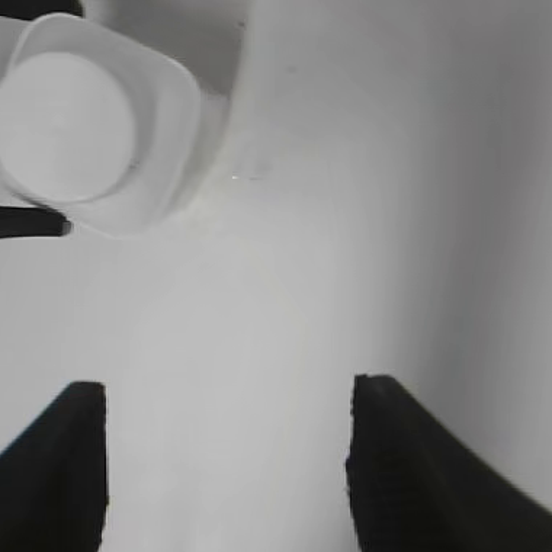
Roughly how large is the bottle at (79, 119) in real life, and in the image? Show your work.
True size ≈ 5.7 cm
Edge pixels: (0, 82), (188, 171)
Size in pixels = √((188 - 0)² + (171 - 82)²) = 208 px
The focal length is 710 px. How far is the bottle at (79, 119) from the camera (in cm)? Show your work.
Depth = focal length · true size / size in pixels = 710 · 5.7 / 208 = 19.5 cm
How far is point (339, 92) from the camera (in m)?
0.29
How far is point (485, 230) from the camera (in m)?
0.30
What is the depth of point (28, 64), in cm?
18.1
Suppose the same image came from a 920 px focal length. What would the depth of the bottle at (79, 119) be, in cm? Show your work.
Depth = focal length · true size / size in pixels = 920 · 5.7 / 208 = 25.2 cm
